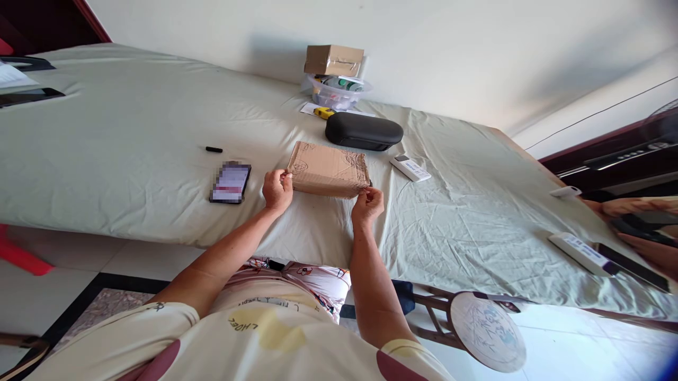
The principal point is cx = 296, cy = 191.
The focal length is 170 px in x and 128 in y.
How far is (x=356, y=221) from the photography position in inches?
15.37

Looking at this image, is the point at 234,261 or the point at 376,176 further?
the point at 376,176

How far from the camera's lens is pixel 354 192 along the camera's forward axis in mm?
445

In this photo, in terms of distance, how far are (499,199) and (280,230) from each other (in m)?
0.829

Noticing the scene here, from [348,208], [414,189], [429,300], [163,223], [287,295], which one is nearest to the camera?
[287,295]

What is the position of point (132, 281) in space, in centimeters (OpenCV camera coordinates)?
(-67.3, 49.0, 68.4)

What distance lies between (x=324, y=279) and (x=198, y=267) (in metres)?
0.309

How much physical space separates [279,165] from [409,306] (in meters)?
0.954

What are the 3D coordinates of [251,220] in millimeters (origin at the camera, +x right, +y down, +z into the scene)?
(-96, 82, 355)

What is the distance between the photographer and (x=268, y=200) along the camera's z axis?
1.251 feet

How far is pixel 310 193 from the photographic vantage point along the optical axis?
481 mm

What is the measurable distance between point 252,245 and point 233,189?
0.670ft

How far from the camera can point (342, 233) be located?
1.395 feet

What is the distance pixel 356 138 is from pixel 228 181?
0.478 metres

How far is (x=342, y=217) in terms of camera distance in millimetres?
456

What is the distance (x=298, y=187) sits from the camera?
0.462 m

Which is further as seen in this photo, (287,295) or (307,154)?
(307,154)

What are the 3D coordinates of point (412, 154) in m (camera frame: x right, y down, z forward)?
(0.486, -0.206, 0.701)

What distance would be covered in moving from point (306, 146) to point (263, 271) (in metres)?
0.447

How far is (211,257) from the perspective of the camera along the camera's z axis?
12.03 inches

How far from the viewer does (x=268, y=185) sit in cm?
37.7

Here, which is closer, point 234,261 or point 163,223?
point 234,261

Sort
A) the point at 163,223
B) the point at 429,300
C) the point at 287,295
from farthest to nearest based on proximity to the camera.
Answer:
1. the point at 429,300
2. the point at 163,223
3. the point at 287,295
